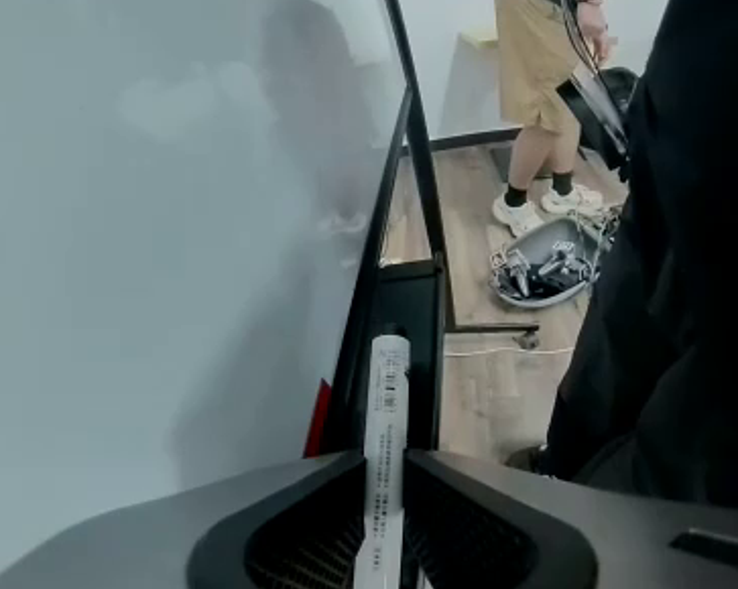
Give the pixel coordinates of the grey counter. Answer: This photo doesn't show any grey counter.
